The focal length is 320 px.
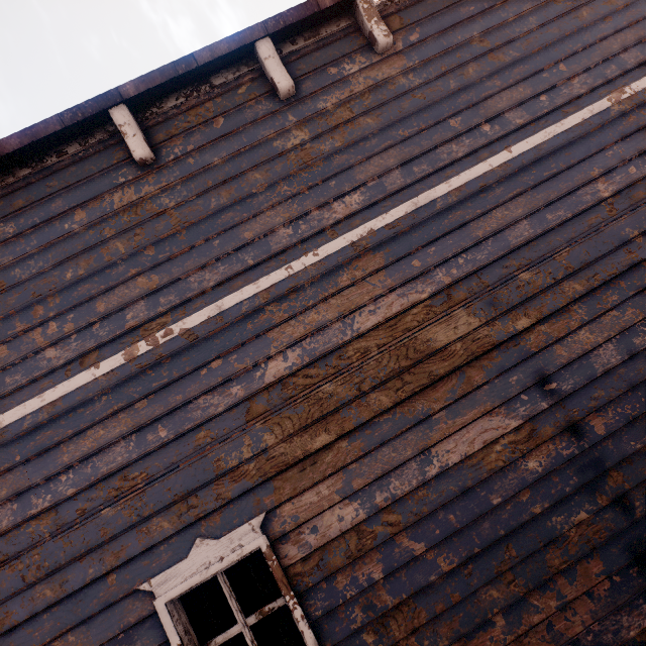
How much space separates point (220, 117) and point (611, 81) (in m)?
3.87

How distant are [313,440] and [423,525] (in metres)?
1.09

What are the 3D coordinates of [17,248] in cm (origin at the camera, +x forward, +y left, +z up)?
(289, 273, 66)

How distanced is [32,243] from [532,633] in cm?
522

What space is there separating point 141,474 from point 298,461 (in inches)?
50.0

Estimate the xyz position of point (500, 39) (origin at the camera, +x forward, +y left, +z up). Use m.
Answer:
(3.26, -1.79, 2.86)

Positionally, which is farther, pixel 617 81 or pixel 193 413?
pixel 617 81

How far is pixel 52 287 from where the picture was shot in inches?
111

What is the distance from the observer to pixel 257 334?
9.11 ft

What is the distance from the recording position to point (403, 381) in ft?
8.98

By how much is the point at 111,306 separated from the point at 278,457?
1936 millimetres

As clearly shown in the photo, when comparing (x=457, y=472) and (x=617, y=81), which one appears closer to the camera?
(x=457, y=472)

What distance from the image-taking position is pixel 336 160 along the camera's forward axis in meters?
3.04

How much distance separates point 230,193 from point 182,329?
1321 mm

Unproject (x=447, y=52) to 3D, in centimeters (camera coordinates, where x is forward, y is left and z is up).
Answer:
(325, -125, 272)

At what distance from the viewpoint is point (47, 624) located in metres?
2.44

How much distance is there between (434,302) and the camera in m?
2.85

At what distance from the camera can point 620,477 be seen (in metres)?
2.63

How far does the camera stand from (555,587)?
251cm

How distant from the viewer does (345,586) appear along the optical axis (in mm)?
2490

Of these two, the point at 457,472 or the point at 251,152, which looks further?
the point at 251,152
